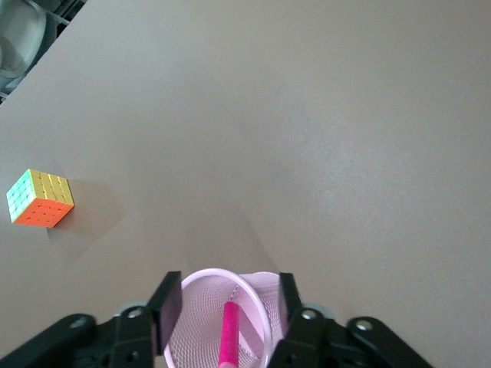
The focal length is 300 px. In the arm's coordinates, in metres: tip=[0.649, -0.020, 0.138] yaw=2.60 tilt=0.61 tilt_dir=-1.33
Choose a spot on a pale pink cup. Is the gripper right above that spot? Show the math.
Pale pink cup: at (201, 285)
Where the gripper would land: (258, 297)
Gap right in the image ≈ -0.060 m
Gap up in the image ≈ 0.008 m
Image right, in the arm's axes = (cos(yaw), sin(yaw)) = (cos(2.60), sin(2.60)) = (-0.857, 0.516)
Image up, in the arm's axes = (-sin(yaw), cos(yaw)) = (-0.516, -0.857)
Move = gap right × image right + gap up × image up = -0.060 × (-0.857, 0.516) + 0.008 × (-0.516, -0.857) = (0.047, -0.038) m
New position = tip + move = (0.649, -0.020) + (0.047, -0.038) = (0.696, -0.058) m
Distance to move = √(0.047² + (-0.038)²) = 0.060 m
Lined up (within 0.02 m)? 0.060 ≥ 0.02, so no
